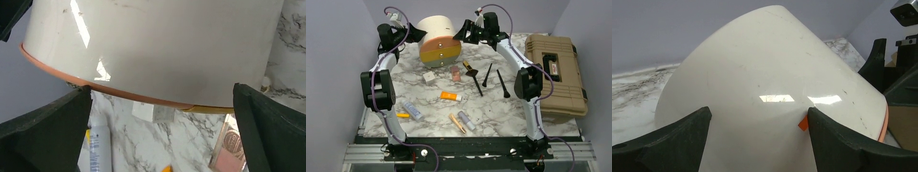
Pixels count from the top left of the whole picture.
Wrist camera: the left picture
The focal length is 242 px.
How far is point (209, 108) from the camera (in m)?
0.144
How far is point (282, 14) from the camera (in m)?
0.302
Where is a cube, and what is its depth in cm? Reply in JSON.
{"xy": [151, 110], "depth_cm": 38.2}
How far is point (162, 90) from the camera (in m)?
0.136
